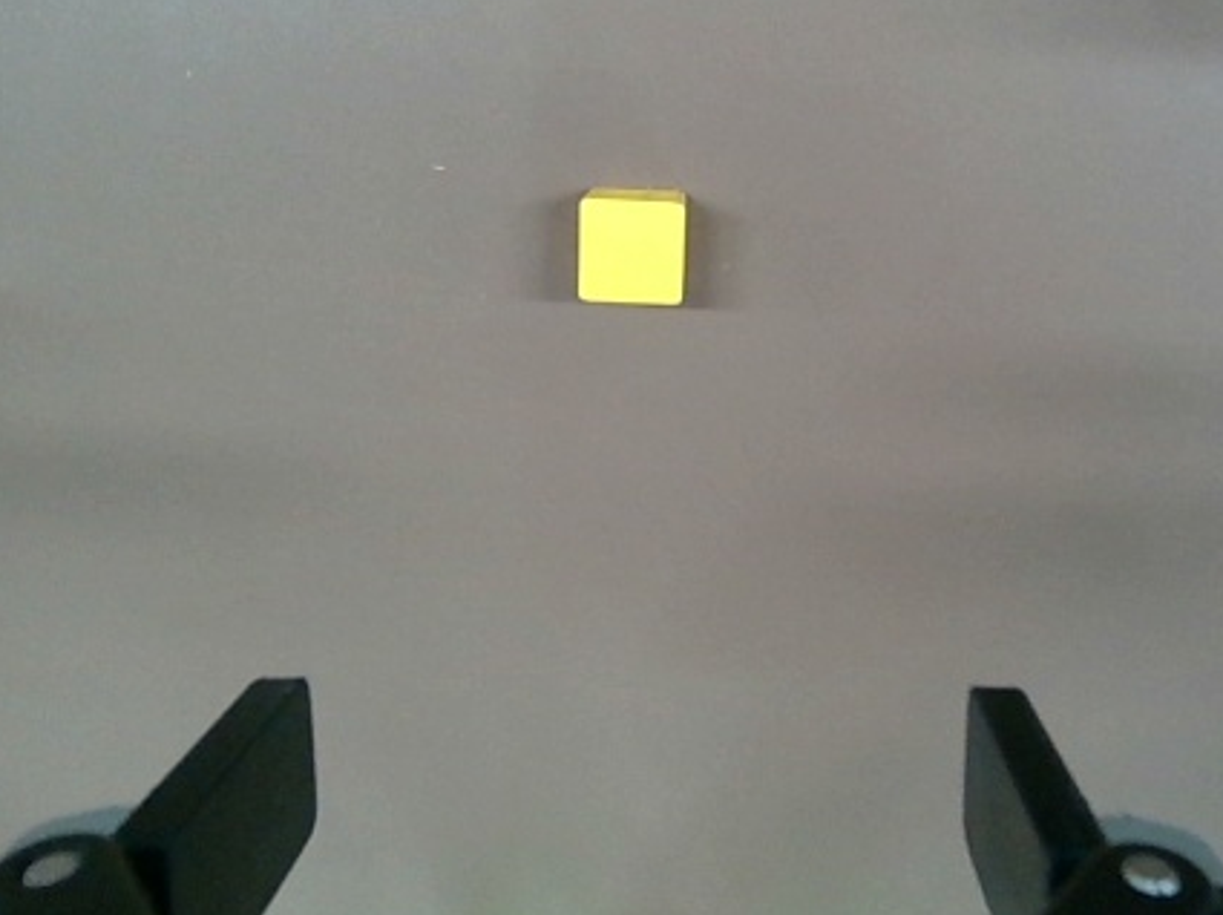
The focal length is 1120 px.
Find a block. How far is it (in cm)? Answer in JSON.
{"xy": [631, 231], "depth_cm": 52.5}
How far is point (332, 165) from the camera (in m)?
0.566
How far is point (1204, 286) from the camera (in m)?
0.585
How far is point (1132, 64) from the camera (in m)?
0.560
